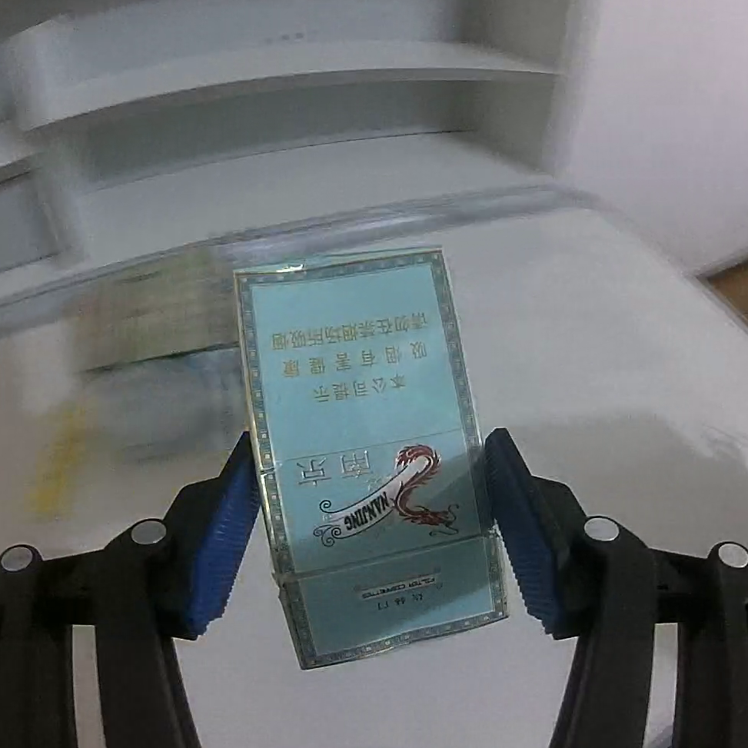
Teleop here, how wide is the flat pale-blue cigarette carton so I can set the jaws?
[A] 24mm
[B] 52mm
B
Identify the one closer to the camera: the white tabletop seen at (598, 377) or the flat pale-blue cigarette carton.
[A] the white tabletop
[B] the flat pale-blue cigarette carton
B
